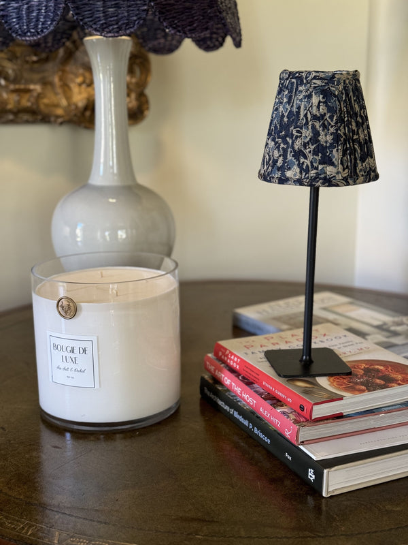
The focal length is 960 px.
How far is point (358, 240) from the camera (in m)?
1.819
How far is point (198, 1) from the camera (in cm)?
123.9
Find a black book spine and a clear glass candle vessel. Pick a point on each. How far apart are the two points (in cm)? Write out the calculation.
Black book spine: at (264, 433), depth ~ 109.9 cm
Clear glass candle vessel: at (107, 339), depth ~ 111.2 cm
Difference in the image plane ~ 20.9 cm
Depth difference = 111.2 - 109.9 = 1.3 cm
Straight-line distance = sqrt(difference in the image plane**2 + depth difference**2) = sqrt(20.9**2 + 1.3**2) = 20.9 cm
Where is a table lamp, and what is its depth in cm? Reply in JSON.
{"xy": [315, 163], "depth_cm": 103.9}
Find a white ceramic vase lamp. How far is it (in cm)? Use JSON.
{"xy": [111, 175], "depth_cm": 139.8}
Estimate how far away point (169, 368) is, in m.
1.172
